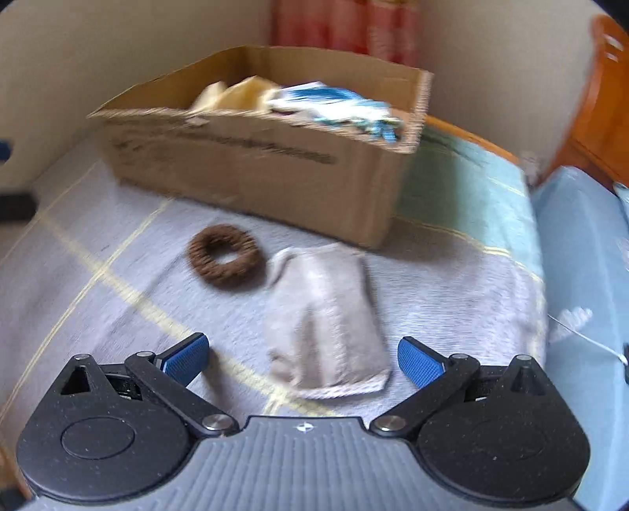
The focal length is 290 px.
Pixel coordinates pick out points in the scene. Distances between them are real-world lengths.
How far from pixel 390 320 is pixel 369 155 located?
0.09 metres

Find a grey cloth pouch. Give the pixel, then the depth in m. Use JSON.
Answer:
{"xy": [322, 315], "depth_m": 0.135}

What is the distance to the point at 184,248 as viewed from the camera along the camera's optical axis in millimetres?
184

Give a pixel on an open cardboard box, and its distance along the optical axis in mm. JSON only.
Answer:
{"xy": [252, 165], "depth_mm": 160}

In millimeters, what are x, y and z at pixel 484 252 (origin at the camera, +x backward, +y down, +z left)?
(-189, -13, -135)

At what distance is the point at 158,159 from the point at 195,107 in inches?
4.81

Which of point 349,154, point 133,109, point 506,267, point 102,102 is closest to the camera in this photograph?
point 349,154

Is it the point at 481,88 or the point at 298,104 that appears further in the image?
the point at 481,88

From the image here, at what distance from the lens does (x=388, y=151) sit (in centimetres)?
12.5

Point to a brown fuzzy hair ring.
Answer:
[224, 256]

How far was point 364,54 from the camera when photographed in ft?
1.86

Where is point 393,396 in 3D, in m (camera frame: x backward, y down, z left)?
(-0.132, 0.063, -0.045)

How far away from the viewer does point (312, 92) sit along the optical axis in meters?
0.29

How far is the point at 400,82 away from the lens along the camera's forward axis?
0.936ft

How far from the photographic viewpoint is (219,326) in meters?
0.15

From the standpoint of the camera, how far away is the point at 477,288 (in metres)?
0.17

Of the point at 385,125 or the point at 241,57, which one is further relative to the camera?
the point at 241,57

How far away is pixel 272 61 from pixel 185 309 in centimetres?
33.9

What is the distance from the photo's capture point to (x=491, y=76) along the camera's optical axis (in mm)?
691

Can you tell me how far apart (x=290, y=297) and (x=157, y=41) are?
0.50 meters
